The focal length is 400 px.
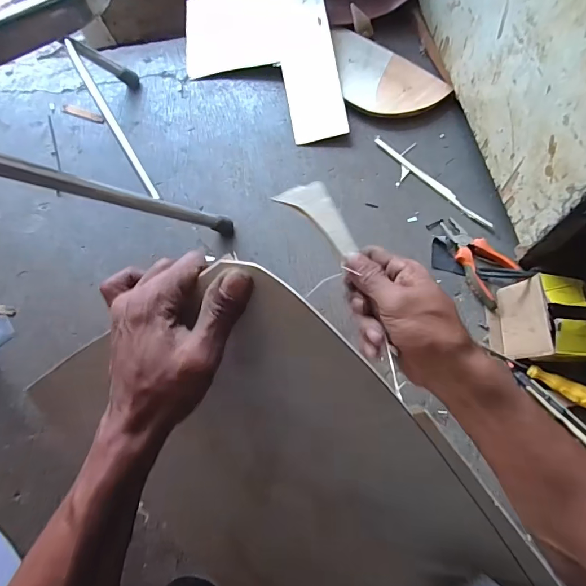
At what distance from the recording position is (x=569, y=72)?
437 millimetres

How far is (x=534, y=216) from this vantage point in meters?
0.564

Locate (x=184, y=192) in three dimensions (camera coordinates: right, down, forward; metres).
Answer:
(-0.200, -0.190, 0.732)

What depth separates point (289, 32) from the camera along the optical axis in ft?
2.538

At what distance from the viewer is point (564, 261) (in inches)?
25.71

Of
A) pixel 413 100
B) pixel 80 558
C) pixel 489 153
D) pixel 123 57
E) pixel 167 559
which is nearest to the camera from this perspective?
pixel 80 558

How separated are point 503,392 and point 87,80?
0.736m

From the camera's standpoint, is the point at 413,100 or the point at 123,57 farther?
the point at 123,57

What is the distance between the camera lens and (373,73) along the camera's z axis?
2.491 ft

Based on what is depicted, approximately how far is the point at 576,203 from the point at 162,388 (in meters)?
0.510

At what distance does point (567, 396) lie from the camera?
0.582 meters

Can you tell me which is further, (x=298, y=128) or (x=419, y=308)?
(x=298, y=128)

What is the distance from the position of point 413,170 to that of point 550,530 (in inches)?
22.64

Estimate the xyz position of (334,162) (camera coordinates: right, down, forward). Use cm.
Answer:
(7.9, -24.8, 73.3)

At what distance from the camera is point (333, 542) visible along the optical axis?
388 mm

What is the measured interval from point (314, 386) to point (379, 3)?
86.8 centimetres

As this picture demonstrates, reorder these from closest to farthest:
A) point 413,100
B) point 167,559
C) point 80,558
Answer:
point 80,558
point 167,559
point 413,100

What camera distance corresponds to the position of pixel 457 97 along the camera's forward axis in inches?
28.18

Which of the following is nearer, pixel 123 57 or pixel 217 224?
pixel 217 224

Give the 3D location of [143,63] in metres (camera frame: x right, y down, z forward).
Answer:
(-0.324, -0.501, 0.834)

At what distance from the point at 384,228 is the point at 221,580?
0.555 metres

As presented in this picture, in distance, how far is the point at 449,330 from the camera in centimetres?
30.2

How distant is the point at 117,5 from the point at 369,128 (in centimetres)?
72.8
